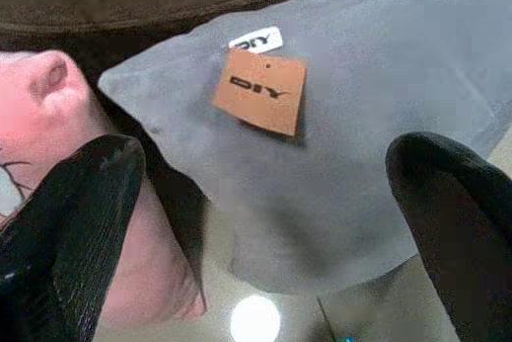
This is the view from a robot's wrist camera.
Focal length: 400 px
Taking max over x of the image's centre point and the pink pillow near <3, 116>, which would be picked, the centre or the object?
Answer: The centre
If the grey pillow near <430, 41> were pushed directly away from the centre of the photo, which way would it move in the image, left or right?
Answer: Right
